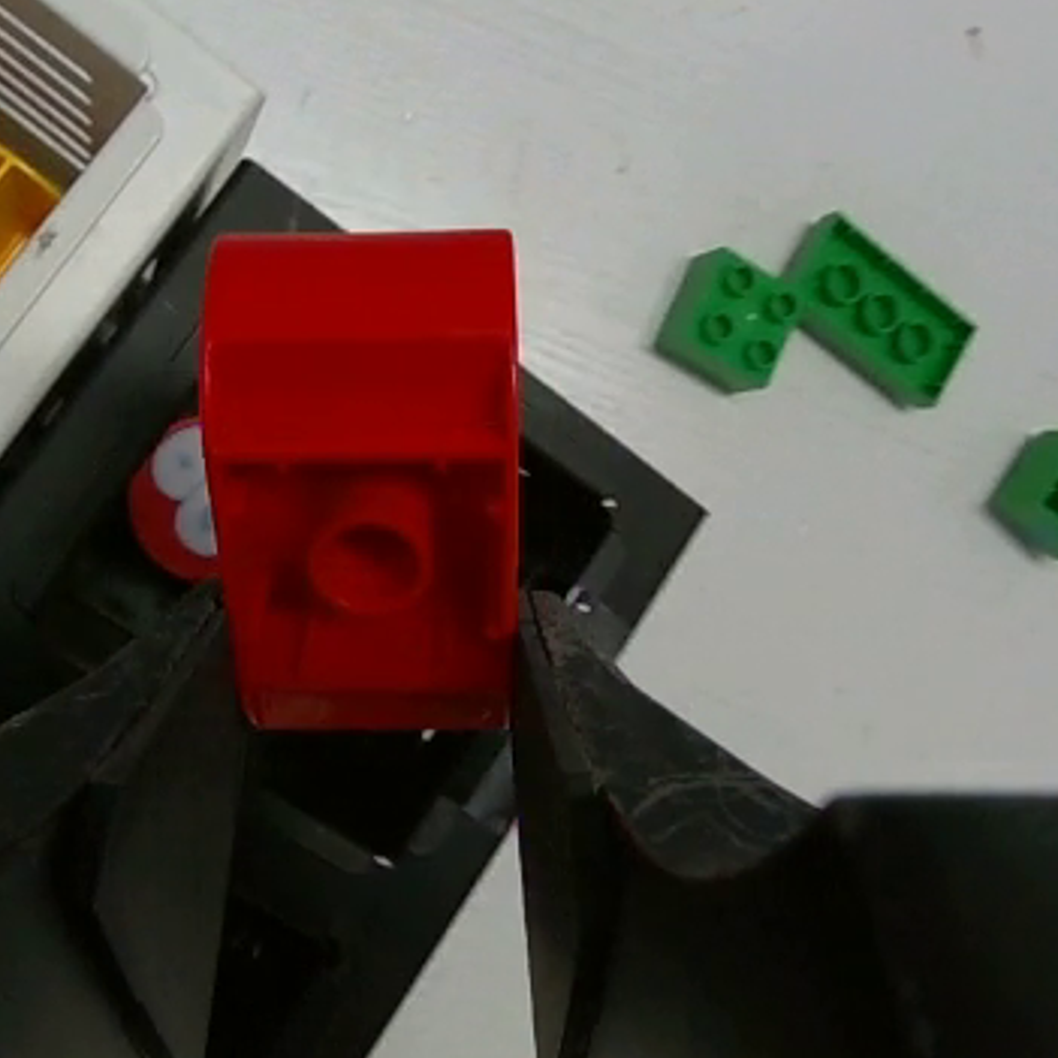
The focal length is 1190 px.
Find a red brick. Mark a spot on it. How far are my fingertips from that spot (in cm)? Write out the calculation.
Where the fingertips would meet: at (380, 614), depth ~ 14.9 cm
Red brick: at (363, 456), depth ~ 12.2 cm
Ahead = object depth - fingertip depth = 12.2 - 14.9 = -2.7 cm
Right of the fingertips ~ -0.1 cm
Down from the fingertips ~ -1.9 cm
Straight-line distance = sqrt(ahead**2 + right**2 + down**2) = sqrt((-2.7)**2 + (-0.1)**2 + (-1.9)**2) = 3.3 cm
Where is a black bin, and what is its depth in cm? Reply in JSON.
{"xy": [622, 525], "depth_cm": 21.8}
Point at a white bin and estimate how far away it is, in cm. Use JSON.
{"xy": [25, 34], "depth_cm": 20.7}
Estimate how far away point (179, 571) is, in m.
0.235
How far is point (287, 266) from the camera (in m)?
0.122
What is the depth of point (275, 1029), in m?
0.203
